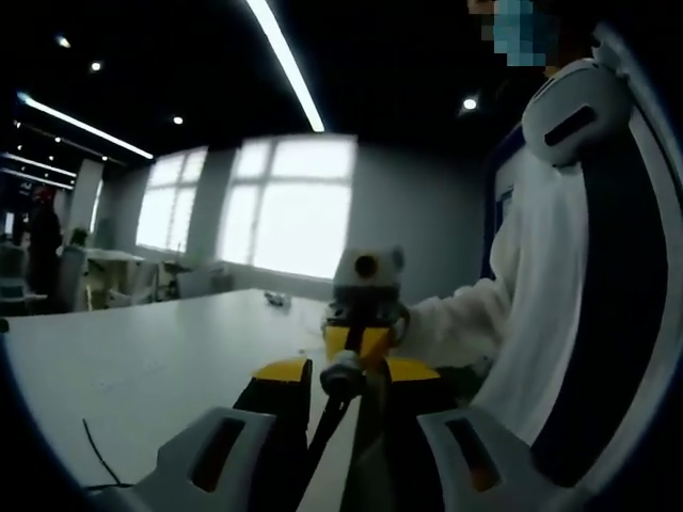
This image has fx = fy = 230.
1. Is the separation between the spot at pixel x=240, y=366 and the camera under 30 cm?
no
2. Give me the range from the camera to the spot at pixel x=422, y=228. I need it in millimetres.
2355 mm
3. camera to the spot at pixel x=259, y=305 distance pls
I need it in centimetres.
152.2 cm
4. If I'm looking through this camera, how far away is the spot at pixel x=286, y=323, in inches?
48.0 in
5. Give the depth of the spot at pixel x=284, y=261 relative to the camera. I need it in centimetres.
259.0 cm
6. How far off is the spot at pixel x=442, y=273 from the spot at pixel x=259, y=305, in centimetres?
185.9 cm
